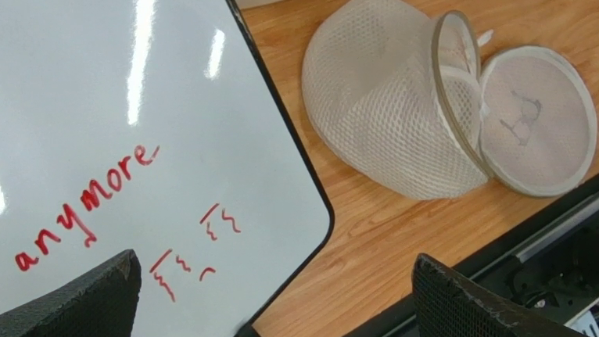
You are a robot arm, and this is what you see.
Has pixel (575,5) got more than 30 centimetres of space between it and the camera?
yes
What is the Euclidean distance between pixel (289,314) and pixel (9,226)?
24.3 centimetres
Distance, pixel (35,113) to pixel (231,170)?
12.7 centimetres
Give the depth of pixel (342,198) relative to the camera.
46.0 centimetres
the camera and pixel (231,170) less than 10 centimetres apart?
no
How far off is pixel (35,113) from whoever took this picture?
24.5 centimetres
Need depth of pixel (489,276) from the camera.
49.3 centimetres
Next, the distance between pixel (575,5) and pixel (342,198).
36.7 centimetres
